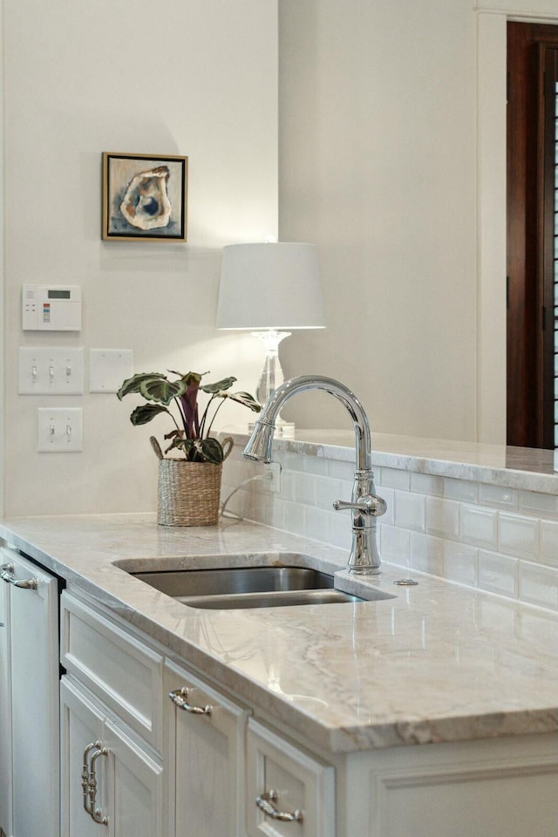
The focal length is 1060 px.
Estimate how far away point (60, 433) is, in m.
2.871
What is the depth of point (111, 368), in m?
2.900
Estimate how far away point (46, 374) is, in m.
2.852
